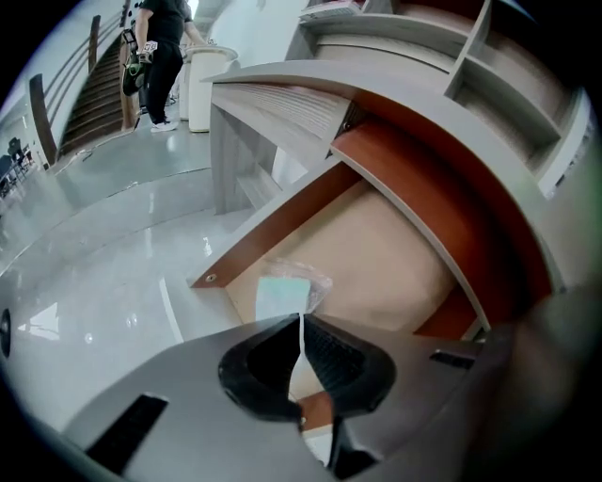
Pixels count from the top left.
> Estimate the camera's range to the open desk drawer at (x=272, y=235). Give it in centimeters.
Looks like 14.7 cm.
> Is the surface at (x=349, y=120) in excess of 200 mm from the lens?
no
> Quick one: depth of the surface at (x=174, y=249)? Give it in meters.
Roughly 0.642 m from the viewpoint.
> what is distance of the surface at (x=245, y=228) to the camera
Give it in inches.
Around 4.7 in.
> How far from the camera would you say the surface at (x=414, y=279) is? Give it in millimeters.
Maybe 118 mm.
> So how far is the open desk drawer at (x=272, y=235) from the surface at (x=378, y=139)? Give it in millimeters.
That's roughly 132 mm.
